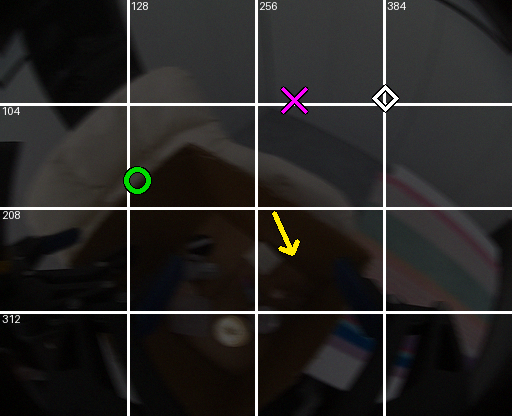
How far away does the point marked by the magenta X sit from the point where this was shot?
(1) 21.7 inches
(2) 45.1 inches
2
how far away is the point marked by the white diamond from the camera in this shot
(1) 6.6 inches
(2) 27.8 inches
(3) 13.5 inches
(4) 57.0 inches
2
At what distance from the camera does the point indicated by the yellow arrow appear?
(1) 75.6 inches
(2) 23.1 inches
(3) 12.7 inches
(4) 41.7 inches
3
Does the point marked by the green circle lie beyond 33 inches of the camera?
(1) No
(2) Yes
1
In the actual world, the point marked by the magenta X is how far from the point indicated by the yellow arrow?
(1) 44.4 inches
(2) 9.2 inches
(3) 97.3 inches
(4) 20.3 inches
1
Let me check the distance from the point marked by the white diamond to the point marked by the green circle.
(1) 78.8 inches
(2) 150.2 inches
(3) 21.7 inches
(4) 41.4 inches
4
